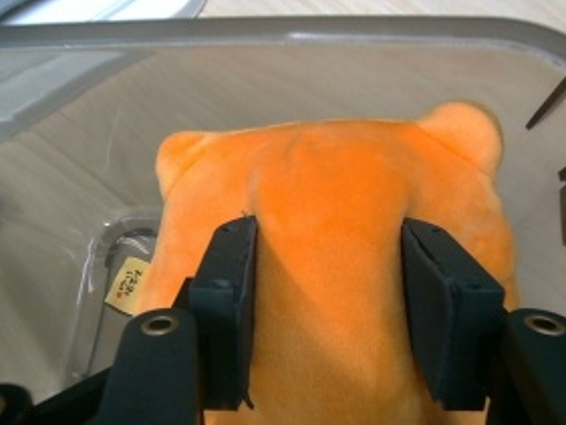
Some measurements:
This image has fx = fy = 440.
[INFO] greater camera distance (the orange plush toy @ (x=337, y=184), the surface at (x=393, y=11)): The surface at (x=393, y=11)
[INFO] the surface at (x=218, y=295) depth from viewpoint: 73 mm
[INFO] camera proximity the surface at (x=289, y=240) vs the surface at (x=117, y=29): The surface at (x=289, y=240)
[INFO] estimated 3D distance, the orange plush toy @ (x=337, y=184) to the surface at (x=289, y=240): 23 mm
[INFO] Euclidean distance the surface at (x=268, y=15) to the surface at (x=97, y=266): 192 mm
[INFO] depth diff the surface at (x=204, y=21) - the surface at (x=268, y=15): -157 mm
